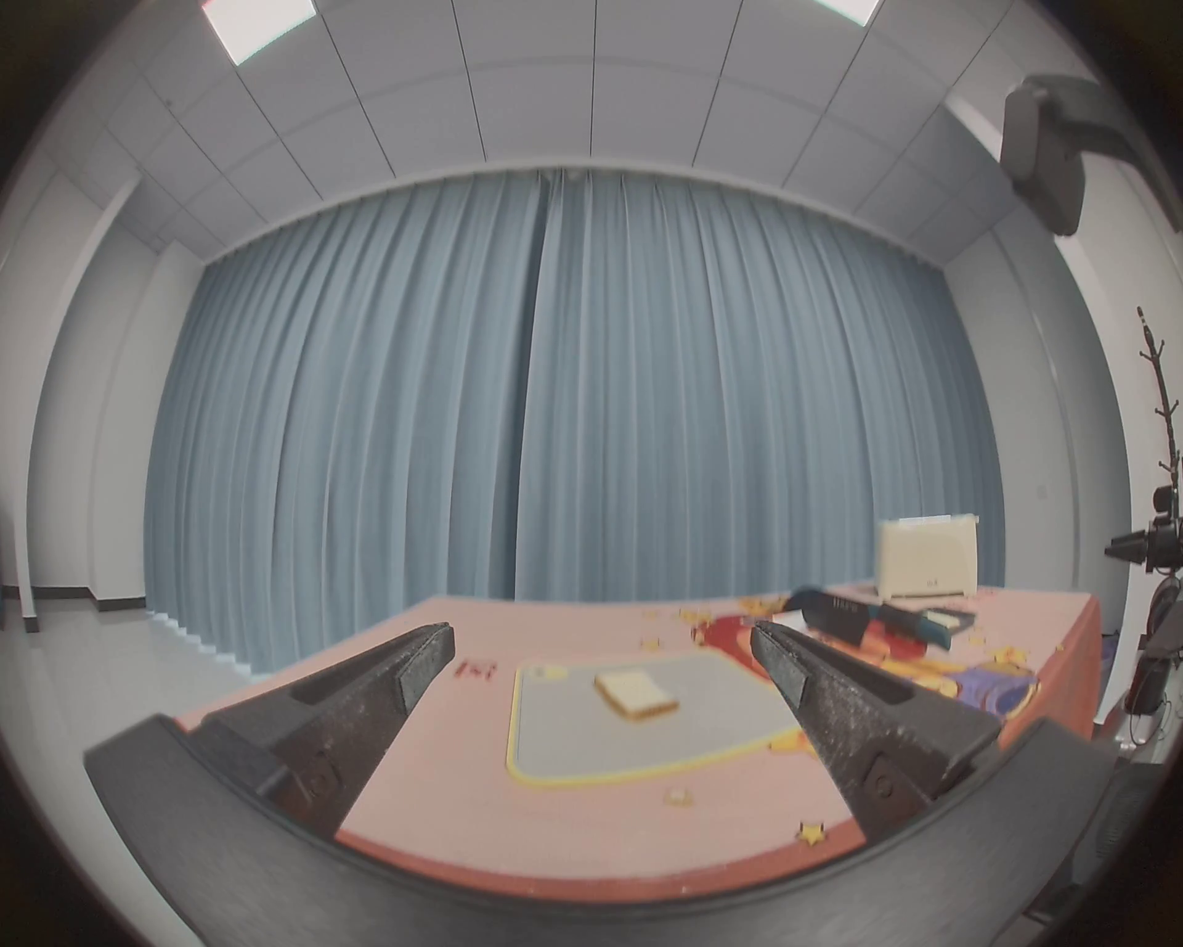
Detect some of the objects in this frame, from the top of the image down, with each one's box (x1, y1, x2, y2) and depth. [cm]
blue curtain: [145, 171, 1004, 671], 125.3 cm
bread slice: [594, 668, 679, 721], 27.1 cm

